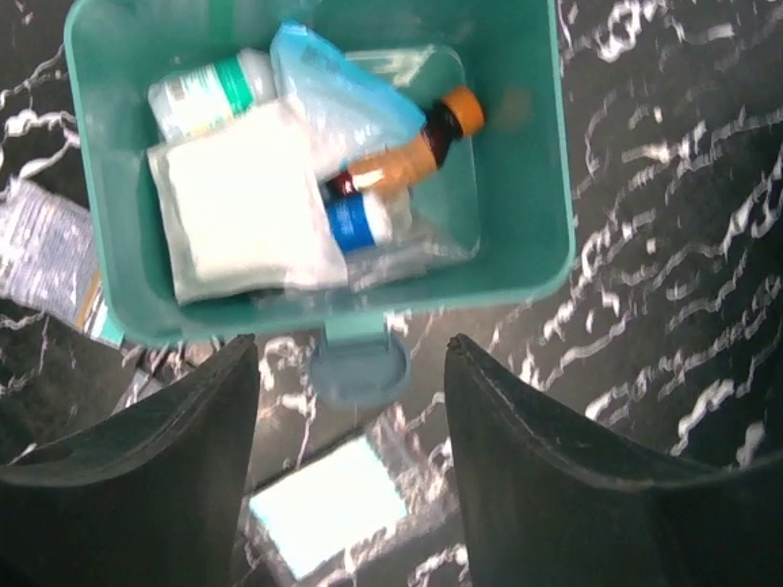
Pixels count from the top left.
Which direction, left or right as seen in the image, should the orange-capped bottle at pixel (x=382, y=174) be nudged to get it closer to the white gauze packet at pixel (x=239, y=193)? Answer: left
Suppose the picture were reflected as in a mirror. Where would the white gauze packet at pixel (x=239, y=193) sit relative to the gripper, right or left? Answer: right
